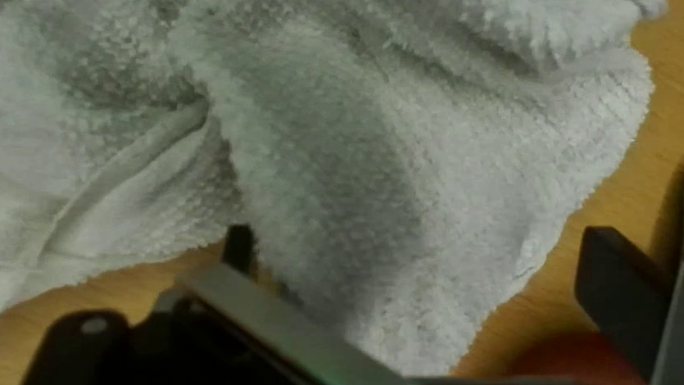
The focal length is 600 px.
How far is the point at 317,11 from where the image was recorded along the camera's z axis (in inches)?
6.38

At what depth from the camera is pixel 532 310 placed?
0.248 m

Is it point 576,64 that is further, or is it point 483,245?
point 483,245

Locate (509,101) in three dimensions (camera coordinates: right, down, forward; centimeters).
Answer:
(4.8, -2.6, 17.5)

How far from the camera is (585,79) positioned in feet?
0.579

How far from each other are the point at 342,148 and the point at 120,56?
0.211 feet

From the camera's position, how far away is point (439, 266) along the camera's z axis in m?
0.183

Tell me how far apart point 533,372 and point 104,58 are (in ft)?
0.615

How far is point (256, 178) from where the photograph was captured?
15.4 cm

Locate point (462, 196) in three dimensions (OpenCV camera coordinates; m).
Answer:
(0.035, 0.001, 0.180)

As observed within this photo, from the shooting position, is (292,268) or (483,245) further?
(483,245)

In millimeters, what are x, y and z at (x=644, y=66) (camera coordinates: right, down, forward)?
(91, -38, 186)

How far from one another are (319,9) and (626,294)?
104 mm

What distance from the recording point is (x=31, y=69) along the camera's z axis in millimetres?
144

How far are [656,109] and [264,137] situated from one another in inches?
6.68

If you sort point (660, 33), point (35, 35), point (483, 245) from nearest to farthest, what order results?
point (35, 35) → point (483, 245) → point (660, 33)

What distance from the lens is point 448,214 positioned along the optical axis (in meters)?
0.180

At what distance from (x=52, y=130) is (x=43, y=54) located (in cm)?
1.9

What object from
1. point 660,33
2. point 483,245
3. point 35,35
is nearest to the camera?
point 35,35

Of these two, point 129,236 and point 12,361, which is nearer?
point 129,236

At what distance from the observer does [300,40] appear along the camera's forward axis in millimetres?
163

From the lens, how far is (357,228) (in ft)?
0.540

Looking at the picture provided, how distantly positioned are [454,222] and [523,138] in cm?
3.3
